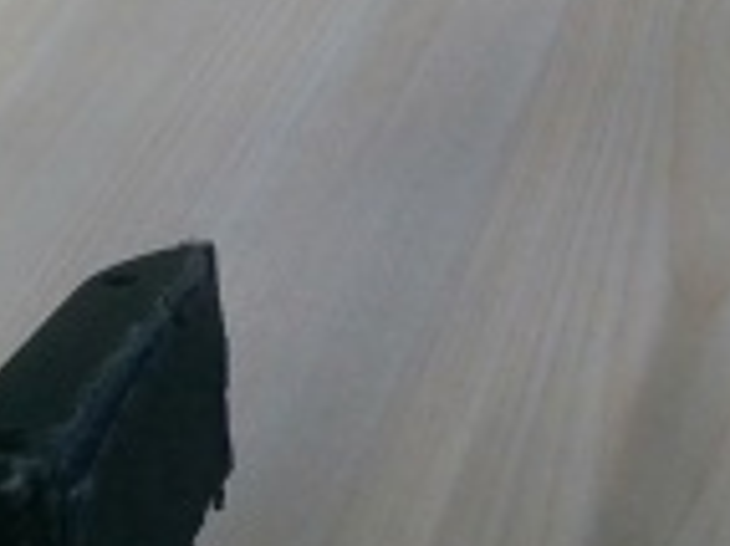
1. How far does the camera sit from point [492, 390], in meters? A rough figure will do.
0.16
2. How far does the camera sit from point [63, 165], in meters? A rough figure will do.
0.18
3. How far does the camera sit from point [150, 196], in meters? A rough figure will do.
0.18
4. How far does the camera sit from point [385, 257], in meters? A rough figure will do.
0.17
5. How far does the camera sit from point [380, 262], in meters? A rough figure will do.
0.17
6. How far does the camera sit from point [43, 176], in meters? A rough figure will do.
0.18
